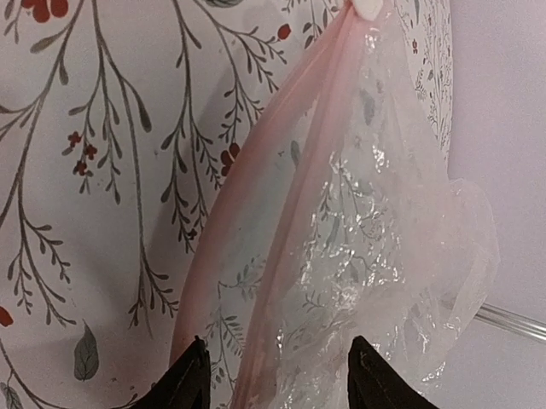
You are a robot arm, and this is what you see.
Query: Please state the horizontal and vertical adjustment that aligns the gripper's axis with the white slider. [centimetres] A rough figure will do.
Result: Right: 6 centimeters, up: 13 centimeters.
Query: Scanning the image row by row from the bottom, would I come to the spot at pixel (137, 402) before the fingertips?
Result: Yes.
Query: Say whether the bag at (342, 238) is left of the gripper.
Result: No.
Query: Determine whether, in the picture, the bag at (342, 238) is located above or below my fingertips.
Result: Above.
